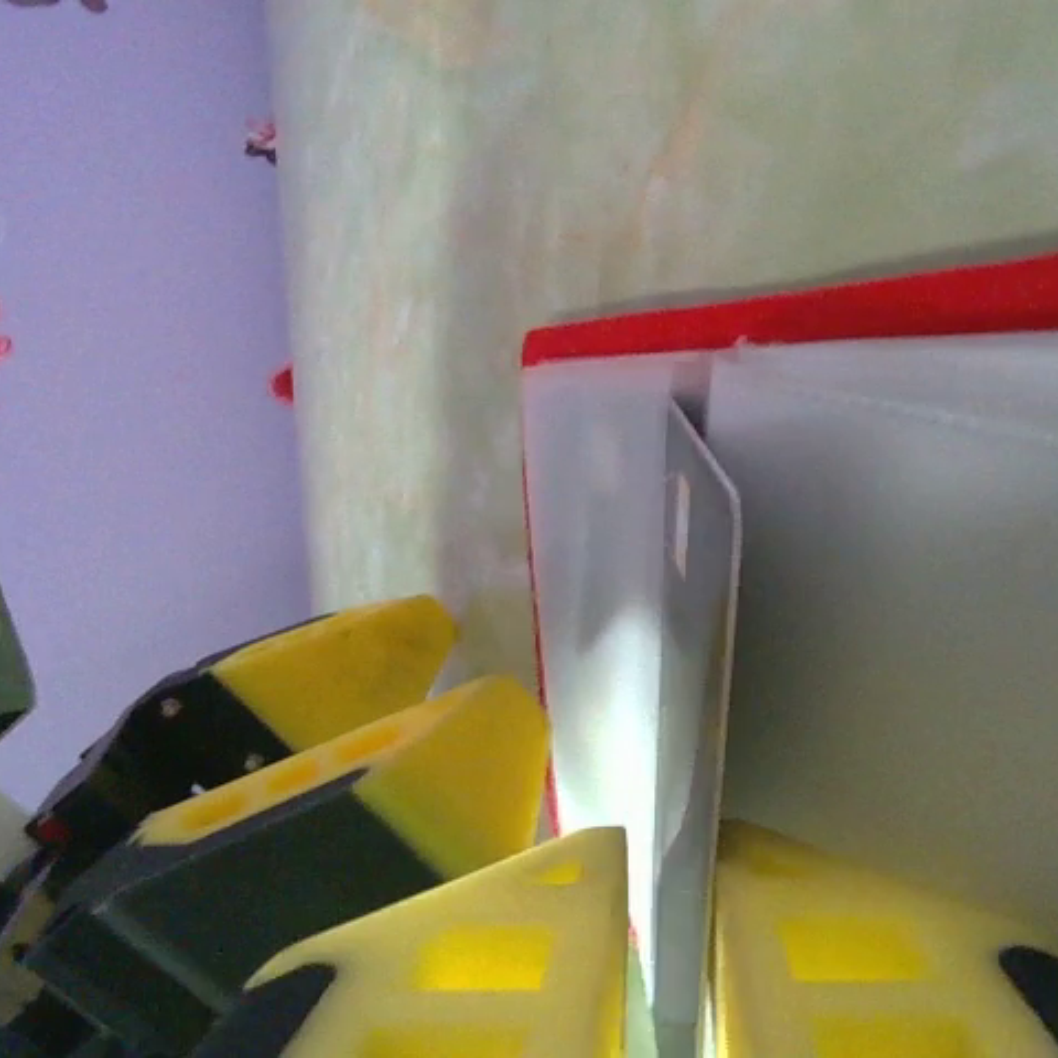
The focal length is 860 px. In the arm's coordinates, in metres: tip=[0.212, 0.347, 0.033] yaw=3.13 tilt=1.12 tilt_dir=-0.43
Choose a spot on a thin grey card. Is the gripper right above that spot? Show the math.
Thin grey card: at (702, 640)
Where the gripper would land: (830, 823)
Error right in the picture ≈ -0.024 m
Error up in the picture ≈ 0.020 m
Picture right, in the arm's axes = (cos(yaw), sin(yaw)) = (cos(3.13), sin(3.13)) = (-1.000, 0.012)
Picture up, in the arm's axes = (-sin(yaw), cos(yaw)) = (-0.012, -1.000)
Move = error right × picture right + error up × picture up = -0.024 × (-1.000, 0.012) + 0.020 × (-0.012, -1.000) = (0.024, -0.020) m
New position = tip + move = (0.212, 0.347) + (0.024, -0.020) = (0.236, 0.327) m
Distance to move = √(0.024² + (-0.020)²) = 0.031 m
Lined up (within 0.02 m)? 0.031 ≥ 0.02, so no
